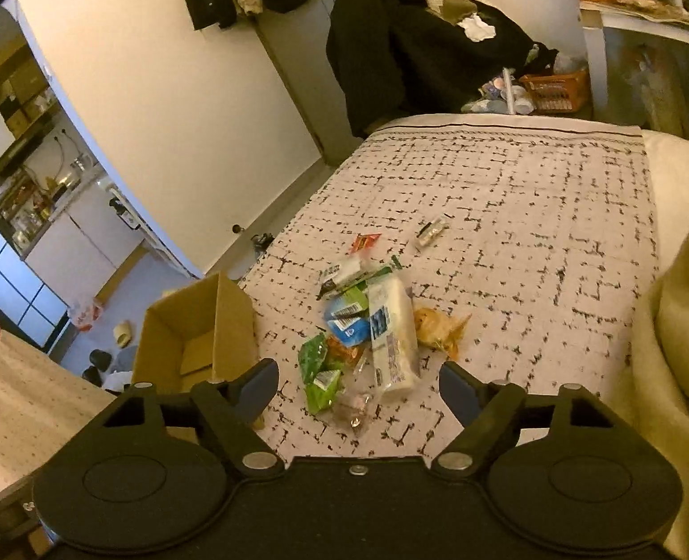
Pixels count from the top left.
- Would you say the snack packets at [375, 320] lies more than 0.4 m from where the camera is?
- No
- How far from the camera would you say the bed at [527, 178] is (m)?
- Looks like 0.412 m.
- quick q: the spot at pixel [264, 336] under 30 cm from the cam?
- No
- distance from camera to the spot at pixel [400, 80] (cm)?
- Around 59.2 cm.
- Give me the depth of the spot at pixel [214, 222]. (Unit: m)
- 1.390 m.
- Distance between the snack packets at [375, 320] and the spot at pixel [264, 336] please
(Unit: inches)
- Roughly 7.5 in in a straight line.
